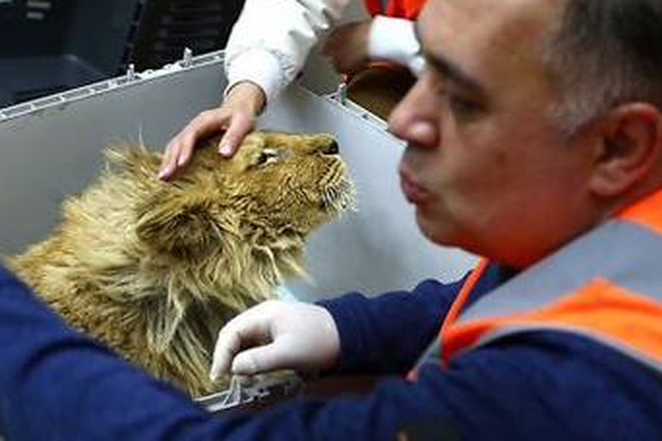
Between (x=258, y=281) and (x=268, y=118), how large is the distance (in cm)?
49

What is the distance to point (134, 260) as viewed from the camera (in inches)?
54.3

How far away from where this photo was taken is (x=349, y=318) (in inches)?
49.5

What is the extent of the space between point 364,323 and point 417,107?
45 centimetres

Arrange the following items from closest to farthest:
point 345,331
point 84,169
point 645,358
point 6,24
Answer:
point 645,358
point 345,331
point 84,169
point 6,24

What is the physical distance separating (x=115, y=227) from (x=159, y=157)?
134 millimetres

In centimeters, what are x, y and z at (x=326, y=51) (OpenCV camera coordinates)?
(-1, -29, 187)

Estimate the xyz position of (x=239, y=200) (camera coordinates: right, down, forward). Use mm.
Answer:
(-118, -26, 1417)

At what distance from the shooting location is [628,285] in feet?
2.52

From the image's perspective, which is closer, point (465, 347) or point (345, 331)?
point (465, 347)

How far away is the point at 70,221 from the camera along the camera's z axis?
58.8 inches

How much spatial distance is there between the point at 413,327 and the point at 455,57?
0.52m

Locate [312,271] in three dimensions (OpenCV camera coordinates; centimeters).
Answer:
(-3, 9, 186)

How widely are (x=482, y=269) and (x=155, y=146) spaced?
33.7 inches

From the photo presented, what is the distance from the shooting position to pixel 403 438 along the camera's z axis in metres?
0.73

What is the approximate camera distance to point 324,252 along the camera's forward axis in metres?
1.84

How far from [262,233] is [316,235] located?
424 millimetres

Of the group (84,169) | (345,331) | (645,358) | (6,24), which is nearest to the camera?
(645,358)

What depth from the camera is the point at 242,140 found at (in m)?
1.50

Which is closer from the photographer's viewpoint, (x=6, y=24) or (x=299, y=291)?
(x=299, y=291)

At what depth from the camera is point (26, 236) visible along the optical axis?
1.74 meters

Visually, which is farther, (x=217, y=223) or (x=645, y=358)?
(x=217, y=223)

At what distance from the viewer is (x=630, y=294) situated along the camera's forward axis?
0.76 meters
